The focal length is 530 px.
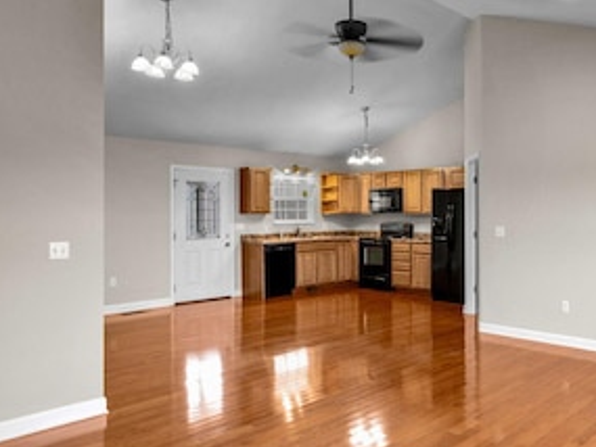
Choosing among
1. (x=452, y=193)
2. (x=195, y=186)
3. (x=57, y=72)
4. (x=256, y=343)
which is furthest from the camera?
(x=195, y=186)

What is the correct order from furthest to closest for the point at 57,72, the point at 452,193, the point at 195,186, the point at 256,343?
the point at 195,186, the point at 452,193, the point at 256,343, the point at 57,72

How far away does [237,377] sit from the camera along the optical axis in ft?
14.7

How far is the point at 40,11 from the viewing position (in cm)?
361

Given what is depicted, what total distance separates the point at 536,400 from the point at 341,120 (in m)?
5.70

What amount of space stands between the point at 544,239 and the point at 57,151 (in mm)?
4088

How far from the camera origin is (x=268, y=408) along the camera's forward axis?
3720 millimetres

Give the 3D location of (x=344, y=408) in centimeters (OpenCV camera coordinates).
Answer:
(35, 124, 360)

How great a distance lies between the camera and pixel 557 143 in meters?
4.72

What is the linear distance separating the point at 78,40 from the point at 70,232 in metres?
1.22

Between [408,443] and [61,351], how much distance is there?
2.25 metres

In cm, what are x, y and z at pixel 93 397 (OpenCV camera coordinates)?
(-125, 113, 385)

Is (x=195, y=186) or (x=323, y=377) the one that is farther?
(x=195, y=186)

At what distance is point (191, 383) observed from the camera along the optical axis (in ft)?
14.5

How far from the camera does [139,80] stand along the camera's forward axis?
629 centimetres

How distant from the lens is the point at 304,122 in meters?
8.13

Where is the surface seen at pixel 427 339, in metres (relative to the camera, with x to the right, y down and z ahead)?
(1.39, 1.21, 5.35)

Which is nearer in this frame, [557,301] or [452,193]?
[557,301]

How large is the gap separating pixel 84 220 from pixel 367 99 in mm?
4800

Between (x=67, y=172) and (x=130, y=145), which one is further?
(x=130, y=145)

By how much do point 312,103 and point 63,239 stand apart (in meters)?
4.47

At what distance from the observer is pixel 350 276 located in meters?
9.62

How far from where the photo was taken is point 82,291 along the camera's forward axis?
12.5 feet
